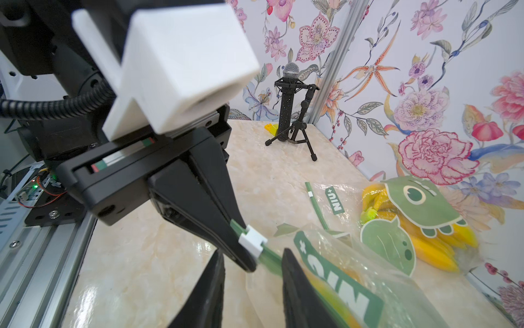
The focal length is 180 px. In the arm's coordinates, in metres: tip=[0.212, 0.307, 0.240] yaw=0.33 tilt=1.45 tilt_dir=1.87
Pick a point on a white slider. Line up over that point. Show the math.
White slider: at (253, 242)
Where the gripper would land: (251, 275)
Offset right in the image ≈ -0.001 m
Offset up in the image ≈ 0.011 m
Image right, in the arm's axes = (cos(yaw), sin(yaw)) = (cos(0.33), sin(0.33)) = (0.946, 0.324)
Image up, in the arm's axes = (-sin(yaw), cos(yaw)) = (-0.324, 0.946)
Move = offset right * image right + offset up * image up = -0.001 * (0.946, 0.324) + 0.011 * (-0.324, 0.946) = (-0.005, 0.010) m
New position = tip + move = (0.212, 0.307) + (-0.005, 0.010) = (0.207, 0.317) m
Length of the move = sqrt((-0.005)^2 + 0.010^2) = 0.011 m
Lined up to begin with (within 0.02 m)? 0.011 < 0.02, so yes
